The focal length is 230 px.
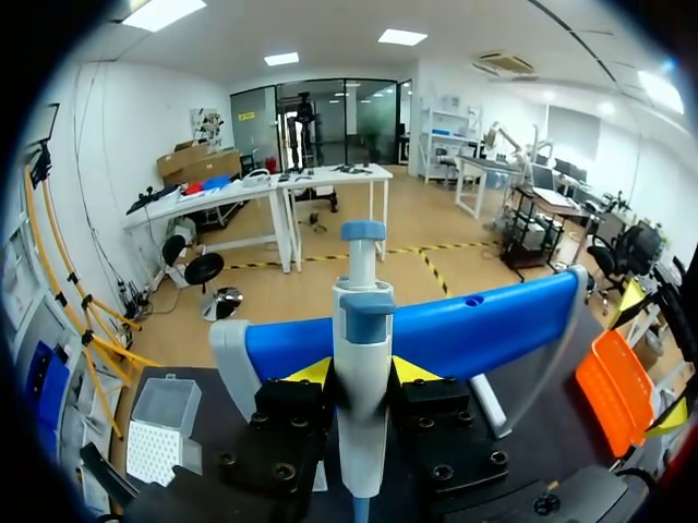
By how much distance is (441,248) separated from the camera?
2131 mm

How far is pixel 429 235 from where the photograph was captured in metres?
2.346

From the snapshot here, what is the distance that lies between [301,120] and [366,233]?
9.605 ft

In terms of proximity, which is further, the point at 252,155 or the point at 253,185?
the point at 252,155

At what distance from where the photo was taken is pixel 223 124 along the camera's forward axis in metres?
3.554

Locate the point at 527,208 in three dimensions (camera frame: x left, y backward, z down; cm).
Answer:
(-179.3, -194.1, -68.6)

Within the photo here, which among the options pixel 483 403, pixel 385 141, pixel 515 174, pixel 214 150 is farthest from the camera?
pixel 385 141

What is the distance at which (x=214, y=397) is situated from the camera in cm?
30.4

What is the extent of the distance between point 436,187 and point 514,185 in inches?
92.73

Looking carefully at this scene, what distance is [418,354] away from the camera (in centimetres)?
12.7

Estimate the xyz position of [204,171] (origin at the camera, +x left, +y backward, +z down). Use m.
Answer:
(1.889, -2.148, -1.228)

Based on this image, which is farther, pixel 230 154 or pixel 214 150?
pixel 214 150

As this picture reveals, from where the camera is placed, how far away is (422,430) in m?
0.062

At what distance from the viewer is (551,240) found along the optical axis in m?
1.933

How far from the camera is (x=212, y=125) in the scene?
3056mm

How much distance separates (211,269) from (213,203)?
472 mm

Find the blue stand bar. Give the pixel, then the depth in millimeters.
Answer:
(480, 327), 128 millimeters

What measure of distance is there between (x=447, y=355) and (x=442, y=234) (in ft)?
7.995
